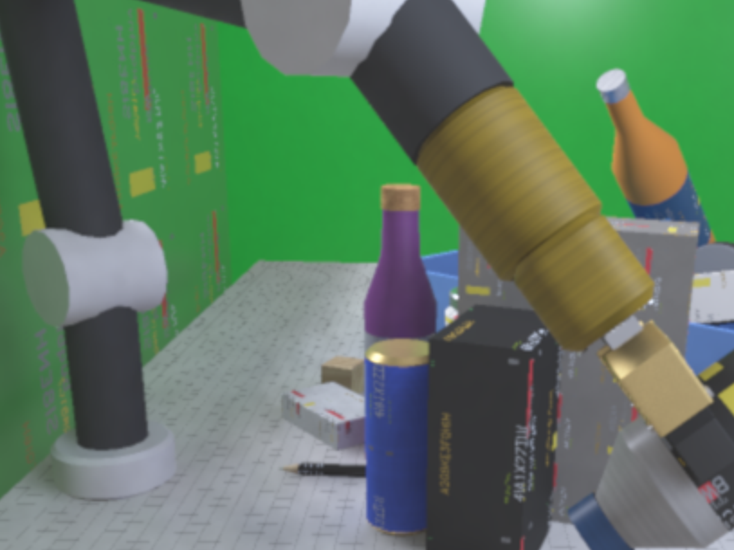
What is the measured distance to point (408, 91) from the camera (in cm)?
35.6

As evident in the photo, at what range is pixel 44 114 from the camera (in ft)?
2.184

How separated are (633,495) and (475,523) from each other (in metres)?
0.229

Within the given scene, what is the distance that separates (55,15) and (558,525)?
507 mm

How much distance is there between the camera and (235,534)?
630 millimetres

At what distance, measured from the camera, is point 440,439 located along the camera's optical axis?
1.775 ft

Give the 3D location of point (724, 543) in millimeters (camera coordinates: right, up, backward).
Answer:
(256, -192, -594)

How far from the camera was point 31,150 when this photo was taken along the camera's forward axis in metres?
0.674

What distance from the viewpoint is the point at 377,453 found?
610 millimetres

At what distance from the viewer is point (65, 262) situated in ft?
2.117

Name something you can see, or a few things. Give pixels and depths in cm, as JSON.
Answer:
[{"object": "box", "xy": [327, 413], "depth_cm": 79.1}, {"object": "can", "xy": [397, 435], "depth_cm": 60.0}]

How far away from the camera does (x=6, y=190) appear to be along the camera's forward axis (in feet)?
2.728

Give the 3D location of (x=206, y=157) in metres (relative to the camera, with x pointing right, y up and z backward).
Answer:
(-0.249, 0.181, -1.478)

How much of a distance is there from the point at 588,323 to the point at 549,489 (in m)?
0.322
